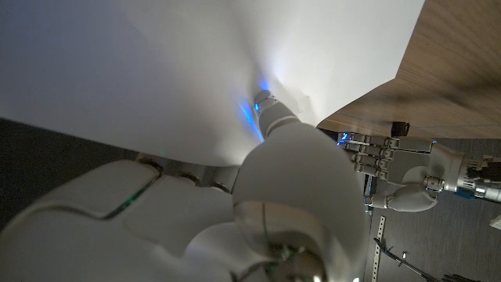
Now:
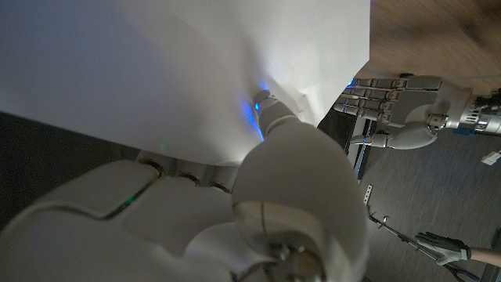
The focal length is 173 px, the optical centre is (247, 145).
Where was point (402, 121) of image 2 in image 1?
[400, 181]
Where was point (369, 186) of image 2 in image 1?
[382, 218]
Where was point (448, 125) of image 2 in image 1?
[446, 188]
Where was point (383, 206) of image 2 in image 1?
[399, 239]
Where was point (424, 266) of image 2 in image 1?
out of view
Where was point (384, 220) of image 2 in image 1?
[404, 256]
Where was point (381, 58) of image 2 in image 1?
[370, 112]
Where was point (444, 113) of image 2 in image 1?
[439, 176]
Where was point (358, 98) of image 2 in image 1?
[354, 153]
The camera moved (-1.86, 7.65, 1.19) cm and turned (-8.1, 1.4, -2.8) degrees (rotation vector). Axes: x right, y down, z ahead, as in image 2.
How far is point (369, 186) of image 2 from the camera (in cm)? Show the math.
Same point in image 1: (382, 218)
Lens distortion: small, but non-square pixels can throw off triangulation
Depth by eye ≈ 183.5 cm
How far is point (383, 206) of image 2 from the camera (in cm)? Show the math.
Same point in image 1: (399, 239)
Lens distortion: small, but non-square pixels can throw off triangulation
Depth by eye ≈ 172.7 cm
